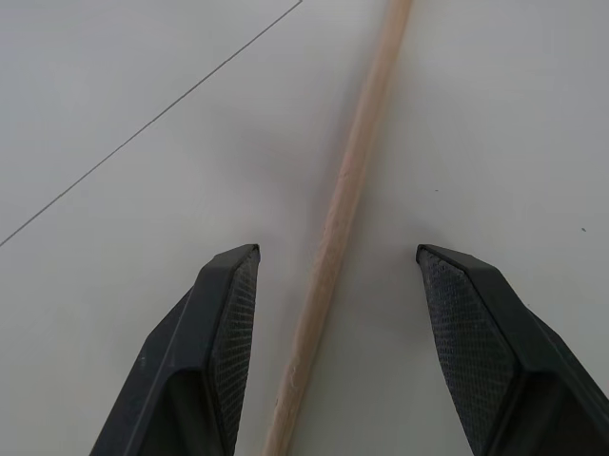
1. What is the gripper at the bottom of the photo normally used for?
Grasping and holding objects
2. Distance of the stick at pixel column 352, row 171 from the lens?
approximately 0.111 m
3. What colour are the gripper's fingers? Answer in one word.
Black
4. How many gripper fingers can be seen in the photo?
Two fingers
